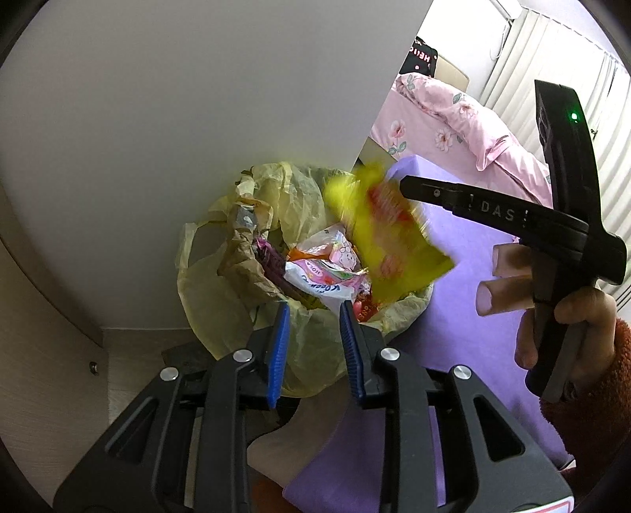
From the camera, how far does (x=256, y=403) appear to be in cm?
6.2

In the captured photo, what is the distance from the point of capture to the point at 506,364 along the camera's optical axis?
0.611 ft

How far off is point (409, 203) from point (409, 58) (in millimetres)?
2231

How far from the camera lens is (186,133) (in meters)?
0.201

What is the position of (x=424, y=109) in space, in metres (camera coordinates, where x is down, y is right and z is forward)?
(-0.658, 0.510, 0.893)

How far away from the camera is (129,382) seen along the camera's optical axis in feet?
1.370

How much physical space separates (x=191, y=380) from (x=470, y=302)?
0.273m

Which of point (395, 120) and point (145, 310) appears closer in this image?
point (145, 310)

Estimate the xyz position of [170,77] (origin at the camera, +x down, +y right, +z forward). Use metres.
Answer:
(-0.159, -0.130, 0.148)

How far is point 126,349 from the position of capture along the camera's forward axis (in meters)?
0.462

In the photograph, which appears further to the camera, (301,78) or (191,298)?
(191,298)

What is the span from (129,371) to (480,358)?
2.358 ft

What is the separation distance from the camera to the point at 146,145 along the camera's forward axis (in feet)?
0.627

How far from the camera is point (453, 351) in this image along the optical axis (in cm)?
18.2

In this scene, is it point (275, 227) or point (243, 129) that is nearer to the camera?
point (243, 129)

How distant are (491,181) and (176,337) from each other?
1.121 meters

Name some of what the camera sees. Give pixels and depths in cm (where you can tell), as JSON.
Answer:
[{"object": "yellow snack wrapper", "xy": [391, 245]}, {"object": "yellowish bag", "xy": [221, 312], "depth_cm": 22.7}, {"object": "Kleenex pack", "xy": [320, 284]}, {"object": "purple table", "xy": [473, 316]}]

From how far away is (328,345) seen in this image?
0.163 m
